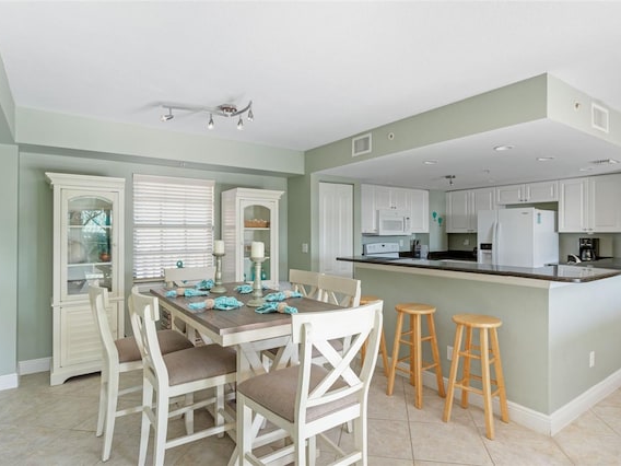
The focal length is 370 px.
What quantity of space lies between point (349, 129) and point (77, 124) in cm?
250

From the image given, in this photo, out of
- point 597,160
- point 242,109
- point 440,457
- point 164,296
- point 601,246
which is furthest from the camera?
point 601,246

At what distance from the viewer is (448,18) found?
5.94ft

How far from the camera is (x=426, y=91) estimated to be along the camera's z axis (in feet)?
8.92

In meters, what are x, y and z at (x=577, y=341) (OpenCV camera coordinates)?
(1.93, 0.79, 2.60)

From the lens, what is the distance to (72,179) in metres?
3.33

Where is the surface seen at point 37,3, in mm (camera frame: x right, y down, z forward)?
(-1283, -1080, 1795)

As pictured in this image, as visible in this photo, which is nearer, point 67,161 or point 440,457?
point 440,457

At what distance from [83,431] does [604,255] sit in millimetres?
6058

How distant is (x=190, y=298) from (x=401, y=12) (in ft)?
6.88

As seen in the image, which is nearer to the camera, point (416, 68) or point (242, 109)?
point (416, 68)

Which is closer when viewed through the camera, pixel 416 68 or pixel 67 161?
pixel 416 68

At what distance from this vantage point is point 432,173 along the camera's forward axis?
4.60 m

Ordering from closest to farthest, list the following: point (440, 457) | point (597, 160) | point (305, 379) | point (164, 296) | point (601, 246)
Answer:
point (305, 379) → point (440, 457) → point (164, 296) → point (597, 160) → point (601, 246)

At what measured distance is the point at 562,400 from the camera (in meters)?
2.44

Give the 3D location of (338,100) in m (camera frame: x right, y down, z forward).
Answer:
(0.23, -1.06, 2.94)

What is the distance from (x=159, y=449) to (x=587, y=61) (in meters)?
3.28

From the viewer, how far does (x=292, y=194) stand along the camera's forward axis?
197 inches

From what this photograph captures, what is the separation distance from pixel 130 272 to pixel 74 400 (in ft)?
4.59

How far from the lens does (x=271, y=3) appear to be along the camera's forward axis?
5.69 feet

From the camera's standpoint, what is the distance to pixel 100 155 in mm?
3683

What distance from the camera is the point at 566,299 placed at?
2.49 metres

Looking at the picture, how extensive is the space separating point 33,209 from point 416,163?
3799mm
